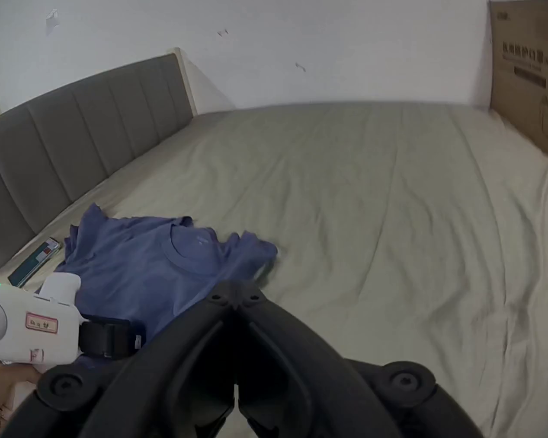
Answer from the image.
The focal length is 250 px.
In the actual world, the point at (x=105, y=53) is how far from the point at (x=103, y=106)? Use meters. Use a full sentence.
The straight-line distance between the point at (x=105, y=53) and the point at (x=103, y=106) is 0.87 meters.
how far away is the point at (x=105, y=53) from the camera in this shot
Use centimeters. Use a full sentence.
From the viewpoint of this photo, the point at (x=105, y=53) is 102 centimeters away.
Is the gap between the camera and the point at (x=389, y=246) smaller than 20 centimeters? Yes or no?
no
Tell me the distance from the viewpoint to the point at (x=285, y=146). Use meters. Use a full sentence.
The z-distance from the camera to the point at (x=285, y=146) is 0.67 meters.
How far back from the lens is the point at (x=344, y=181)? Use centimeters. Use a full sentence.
From the lens, the point at (x=344, y=181) is about 50 centimeters away.
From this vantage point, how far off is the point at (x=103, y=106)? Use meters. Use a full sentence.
From where the picture was taken, the point at (x=103, y=106) is about 0.63 meters away.
